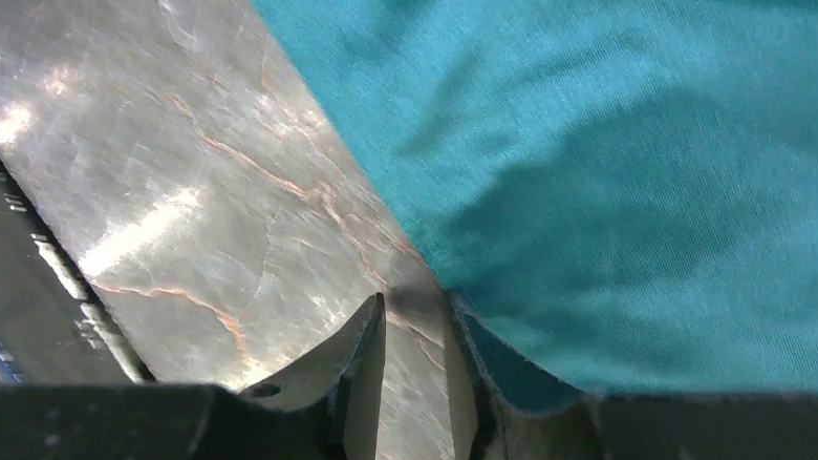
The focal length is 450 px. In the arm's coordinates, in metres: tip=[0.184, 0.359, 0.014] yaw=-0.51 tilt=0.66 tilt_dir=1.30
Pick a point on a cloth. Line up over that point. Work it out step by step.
Cloth: at (608, 147)
Spot straight below the gripper: (417, 299)
Offset right in the image ≈ 0.056 m
Offset up in the image ≈ 0.051 m
Image right, in the arm's axes = (cos(yaw), sin(yaw)) = (cos(-0.51), sin(-0.51)) = (0.873, -0.488)
Image up, in the arm's axes = (-sin(yaw), cos(yaw)) = (0.488, 0.873)
Move = offset right × image right + offset up × image up = 0.056 × (0.873, -0.488) + 0.051 × (0.488, 0.873) = (0.074, 0.017) m
Goal = tip + move = (0.184, 0.359) + (0.074, 0.017) = (0.258, 0.376) m
Distance to move = √(0.074² + 0.017²) = 0.076 m
Lined up before the move (within 0.02 m)? 0.076 ≥ 0.02, so no
